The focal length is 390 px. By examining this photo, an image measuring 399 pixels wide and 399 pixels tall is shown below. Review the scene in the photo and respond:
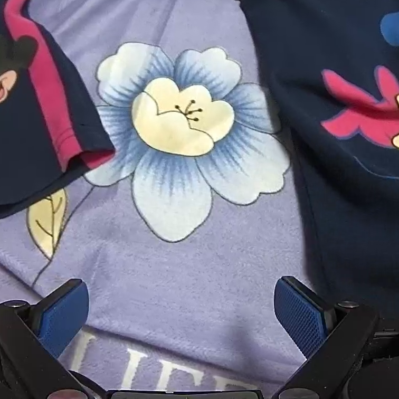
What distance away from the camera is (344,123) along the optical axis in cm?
24.8

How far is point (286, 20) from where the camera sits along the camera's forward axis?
0.267 metres

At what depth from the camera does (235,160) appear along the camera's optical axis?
9.32 inches

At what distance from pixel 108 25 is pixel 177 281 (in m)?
0.193

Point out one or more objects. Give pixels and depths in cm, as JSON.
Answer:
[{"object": "navy long-sleeved shirt", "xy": [352, 51], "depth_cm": 26.7}, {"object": "bed", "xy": [193, 248], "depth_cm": 21.7}]

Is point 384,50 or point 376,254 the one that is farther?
point 384,50

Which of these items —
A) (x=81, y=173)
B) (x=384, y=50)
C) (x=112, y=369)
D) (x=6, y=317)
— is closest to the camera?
(x=6, y=317)

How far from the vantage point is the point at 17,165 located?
222mm

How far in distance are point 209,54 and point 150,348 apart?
0.196 metres

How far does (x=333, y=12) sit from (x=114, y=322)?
0.277 m

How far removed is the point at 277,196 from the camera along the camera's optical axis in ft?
0.754

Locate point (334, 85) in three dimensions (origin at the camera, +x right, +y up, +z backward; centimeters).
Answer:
(9.1, 7.6, -24.6)

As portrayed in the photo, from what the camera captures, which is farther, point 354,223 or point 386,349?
point 354,223

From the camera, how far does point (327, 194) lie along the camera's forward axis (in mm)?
231

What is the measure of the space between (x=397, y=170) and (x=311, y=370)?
0.207m

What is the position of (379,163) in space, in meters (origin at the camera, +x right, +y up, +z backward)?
(0.119, 0.023, -0.240)

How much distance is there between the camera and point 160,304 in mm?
203

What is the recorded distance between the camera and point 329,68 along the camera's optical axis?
0.258 metres
